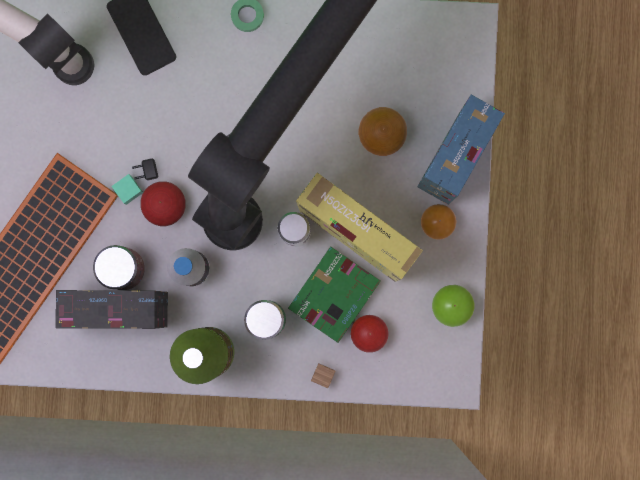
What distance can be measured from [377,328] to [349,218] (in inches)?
11.13

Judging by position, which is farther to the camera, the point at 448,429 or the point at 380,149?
the point at 448,429

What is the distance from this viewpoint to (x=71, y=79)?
8.715ft

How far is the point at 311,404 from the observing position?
133.16 inches

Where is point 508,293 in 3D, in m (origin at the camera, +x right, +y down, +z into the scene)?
(0.416, 0.118, 3.389)

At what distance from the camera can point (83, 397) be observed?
11.114 ft

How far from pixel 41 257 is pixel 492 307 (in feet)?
3.715

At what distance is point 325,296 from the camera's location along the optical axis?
2.645 metres

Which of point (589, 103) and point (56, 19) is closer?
point (56, 19)

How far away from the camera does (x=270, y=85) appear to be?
7.083 feet

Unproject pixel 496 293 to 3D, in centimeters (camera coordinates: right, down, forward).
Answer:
(38.9, 11.8, 338.9)

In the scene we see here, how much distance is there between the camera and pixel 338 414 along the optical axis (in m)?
3.381

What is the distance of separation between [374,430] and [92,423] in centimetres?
61.4

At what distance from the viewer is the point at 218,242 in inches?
104.00

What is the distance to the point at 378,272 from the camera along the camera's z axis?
267.2cm

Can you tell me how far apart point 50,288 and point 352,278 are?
0.523 metres
